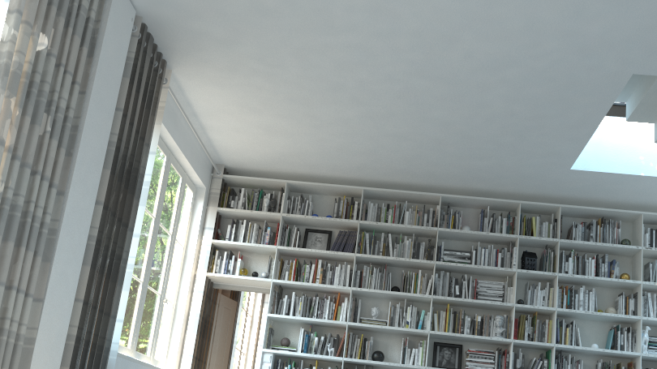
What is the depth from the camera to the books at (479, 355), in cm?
742.8
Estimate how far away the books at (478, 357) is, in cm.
742.2
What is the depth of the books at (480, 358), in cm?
742.1
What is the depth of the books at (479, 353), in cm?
743.6
